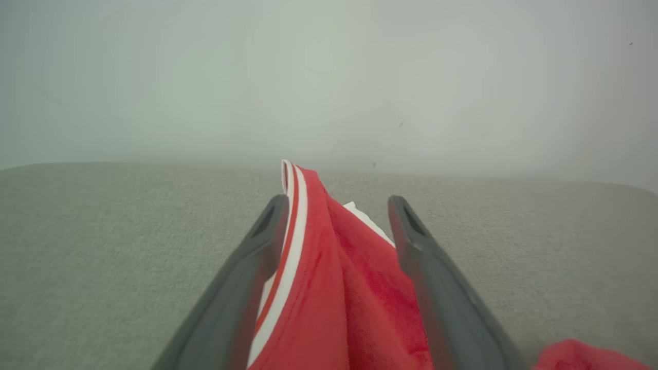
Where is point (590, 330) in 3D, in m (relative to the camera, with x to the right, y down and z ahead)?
(0.222, 0.116, 0.200)

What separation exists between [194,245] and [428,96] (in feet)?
1.405

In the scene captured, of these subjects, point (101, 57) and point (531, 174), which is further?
point (531, 174)

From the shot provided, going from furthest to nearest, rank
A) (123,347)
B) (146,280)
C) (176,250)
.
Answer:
(176,250) > (146,280) > (123,347)

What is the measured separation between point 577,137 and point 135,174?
0.787 m

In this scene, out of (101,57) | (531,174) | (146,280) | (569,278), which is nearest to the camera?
(146,280)

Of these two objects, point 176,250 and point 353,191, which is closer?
point 176,250

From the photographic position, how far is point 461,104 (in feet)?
1.482

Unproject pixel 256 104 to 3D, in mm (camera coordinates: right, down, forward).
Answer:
(-125, -154, 422)

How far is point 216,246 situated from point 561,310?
0.997ft

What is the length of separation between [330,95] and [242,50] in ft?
0.496

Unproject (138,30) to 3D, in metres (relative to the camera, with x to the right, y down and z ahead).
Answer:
(-0.276, -0.237, 0.343)

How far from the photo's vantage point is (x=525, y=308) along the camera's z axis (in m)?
0.207

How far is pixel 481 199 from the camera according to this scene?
345mm

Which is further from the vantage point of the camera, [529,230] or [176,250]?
[529,230]

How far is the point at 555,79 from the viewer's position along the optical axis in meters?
0.438

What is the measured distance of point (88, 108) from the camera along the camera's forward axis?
0.397 m

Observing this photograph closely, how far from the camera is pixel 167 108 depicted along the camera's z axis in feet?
1.348

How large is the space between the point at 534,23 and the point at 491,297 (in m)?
0.443

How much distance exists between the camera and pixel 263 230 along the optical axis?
0.284 ft

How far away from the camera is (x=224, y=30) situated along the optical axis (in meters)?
0.354

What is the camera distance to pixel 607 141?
1.729ft

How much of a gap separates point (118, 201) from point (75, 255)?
0.210ft
